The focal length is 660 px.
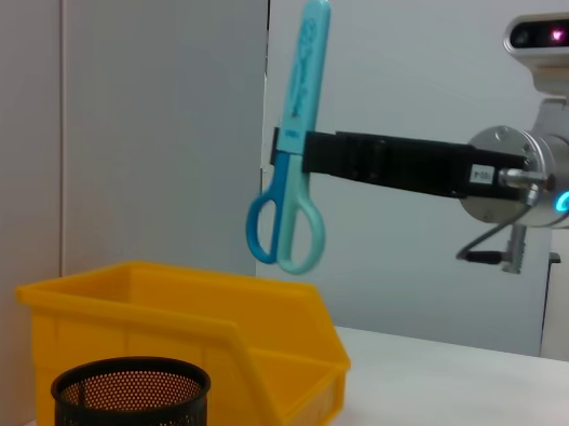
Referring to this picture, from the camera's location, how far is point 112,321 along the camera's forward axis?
17.88 inches

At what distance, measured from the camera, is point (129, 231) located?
648mm

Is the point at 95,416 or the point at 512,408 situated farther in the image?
the point at 512,408

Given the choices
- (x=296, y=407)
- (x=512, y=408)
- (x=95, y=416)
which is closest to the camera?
(x=95, y=416)

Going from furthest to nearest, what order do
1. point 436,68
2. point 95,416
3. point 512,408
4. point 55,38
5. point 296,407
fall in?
point 436,68 > point 512,408 > point 55,38 > point 296,407 > point 95,416

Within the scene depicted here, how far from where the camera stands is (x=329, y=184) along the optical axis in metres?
0.92

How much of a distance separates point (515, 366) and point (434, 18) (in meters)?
0.45

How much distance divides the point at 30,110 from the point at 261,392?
28.5cm

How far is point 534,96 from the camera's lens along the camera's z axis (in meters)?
0.86

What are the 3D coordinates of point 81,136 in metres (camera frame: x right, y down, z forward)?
(-0.176, -0.066, 0.571)

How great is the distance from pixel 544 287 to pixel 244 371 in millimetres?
608

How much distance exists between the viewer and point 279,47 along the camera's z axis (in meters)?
0.91

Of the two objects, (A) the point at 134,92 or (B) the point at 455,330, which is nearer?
(A) the point at 134,92

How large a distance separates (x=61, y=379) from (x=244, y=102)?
569 mm

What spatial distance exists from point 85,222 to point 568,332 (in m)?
2.35

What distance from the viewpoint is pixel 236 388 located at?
422mm

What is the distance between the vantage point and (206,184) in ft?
2.58

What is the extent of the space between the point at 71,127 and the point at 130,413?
0.32 metres

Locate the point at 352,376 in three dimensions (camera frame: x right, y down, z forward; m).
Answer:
(0.071, 0.172, 0.684)

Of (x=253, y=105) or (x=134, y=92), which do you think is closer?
(x=134, y=92)

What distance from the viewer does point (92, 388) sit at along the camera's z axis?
1.233ft

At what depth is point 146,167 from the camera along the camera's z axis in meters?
0.67

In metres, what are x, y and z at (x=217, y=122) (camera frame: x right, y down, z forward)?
(-0.081, -0.110, 0.800)
